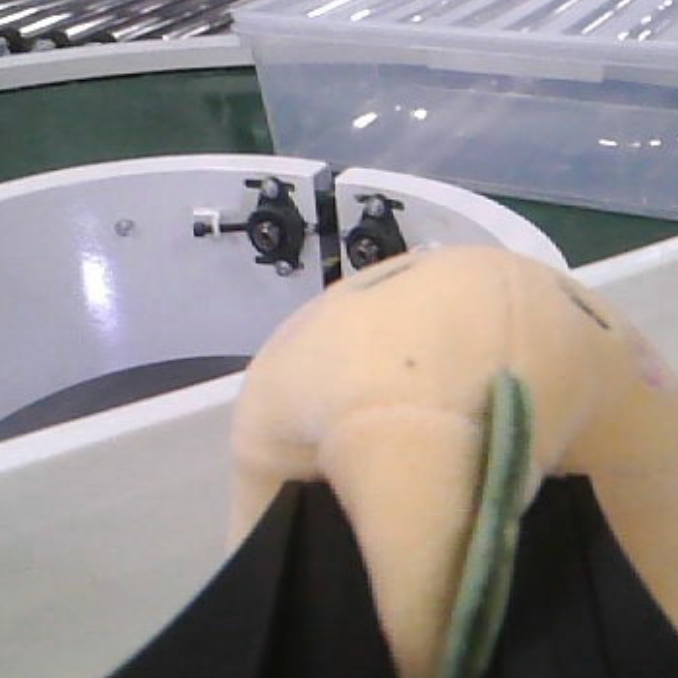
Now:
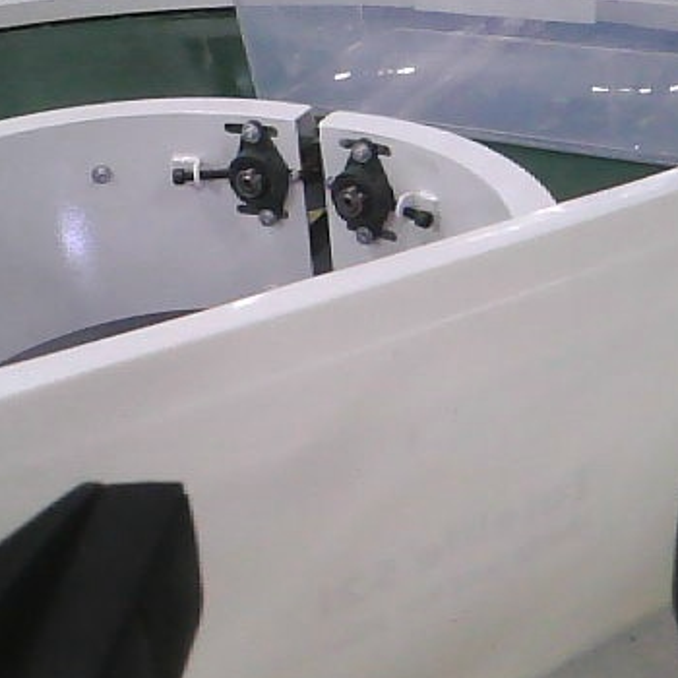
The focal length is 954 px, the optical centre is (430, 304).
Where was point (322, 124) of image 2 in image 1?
[338, 180]
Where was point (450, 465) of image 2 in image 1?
hidden
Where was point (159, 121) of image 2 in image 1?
[182, 176]
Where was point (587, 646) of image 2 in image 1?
out of view
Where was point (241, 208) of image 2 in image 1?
[258, 259]
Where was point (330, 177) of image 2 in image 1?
[345, 230]
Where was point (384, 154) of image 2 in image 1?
[398, 208]
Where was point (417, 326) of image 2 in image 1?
hidden
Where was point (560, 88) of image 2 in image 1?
[568, 146]
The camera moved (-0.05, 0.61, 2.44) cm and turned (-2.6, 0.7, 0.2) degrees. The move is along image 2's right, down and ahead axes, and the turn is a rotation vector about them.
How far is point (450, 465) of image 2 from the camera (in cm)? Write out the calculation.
Match in image 1: hidden, so can't triangulate
Estimated depth ≈ 33.2 cm
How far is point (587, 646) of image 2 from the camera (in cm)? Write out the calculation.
Match in image 1: out of view, so can't triangulate
Estimated depth ≈ 42.6 cm
